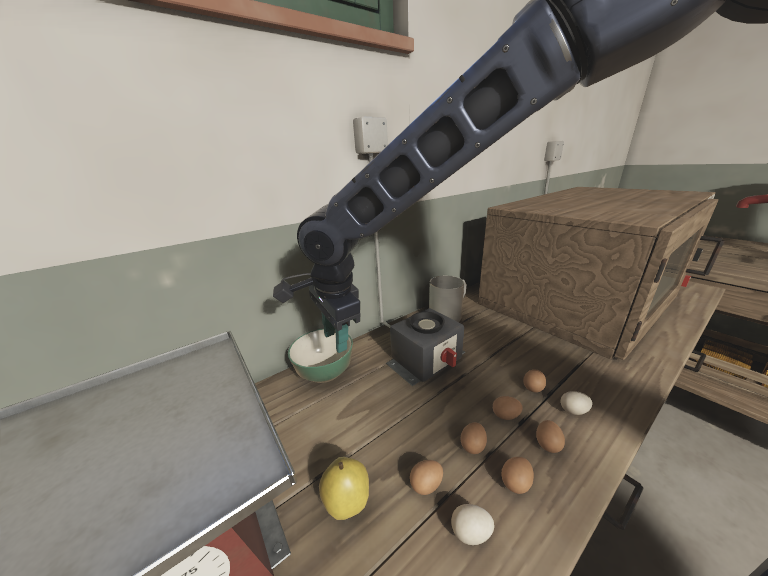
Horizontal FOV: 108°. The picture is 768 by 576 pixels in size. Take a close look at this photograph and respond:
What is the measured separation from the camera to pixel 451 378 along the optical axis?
646 millimetres

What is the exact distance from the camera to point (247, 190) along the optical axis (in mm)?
534

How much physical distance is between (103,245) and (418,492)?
0.615 m

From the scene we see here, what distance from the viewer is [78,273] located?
432mm

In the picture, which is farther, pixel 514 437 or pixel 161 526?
pixel 514 437

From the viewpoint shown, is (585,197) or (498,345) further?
(585,197)

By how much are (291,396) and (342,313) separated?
0.956ft

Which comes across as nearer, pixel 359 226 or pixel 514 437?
pixel 359 226

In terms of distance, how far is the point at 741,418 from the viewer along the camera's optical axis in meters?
1.392

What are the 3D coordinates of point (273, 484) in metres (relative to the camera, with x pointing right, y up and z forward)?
(-0.089, -0.157, 0.224)

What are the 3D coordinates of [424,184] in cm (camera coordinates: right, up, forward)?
(4.7, 12.1, 32.7)

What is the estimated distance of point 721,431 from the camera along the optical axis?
4.384ft

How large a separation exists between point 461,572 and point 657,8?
0.584m

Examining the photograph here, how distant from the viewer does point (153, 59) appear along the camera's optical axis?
0.409 meters

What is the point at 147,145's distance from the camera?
433 mm

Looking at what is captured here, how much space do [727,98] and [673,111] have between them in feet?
0.592

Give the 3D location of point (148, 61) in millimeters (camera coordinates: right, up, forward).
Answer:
(-342, 329, 407)

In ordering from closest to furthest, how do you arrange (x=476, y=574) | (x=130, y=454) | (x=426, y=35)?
(x=130, y=454)
(x=476, y=574)
(x=426, y=35)

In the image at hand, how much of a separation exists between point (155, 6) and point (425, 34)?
528 millimetres

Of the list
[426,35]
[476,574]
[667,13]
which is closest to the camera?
[667,13]

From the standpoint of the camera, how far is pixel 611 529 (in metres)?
1.019

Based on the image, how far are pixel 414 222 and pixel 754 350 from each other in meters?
1.882

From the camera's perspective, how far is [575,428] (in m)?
0.515
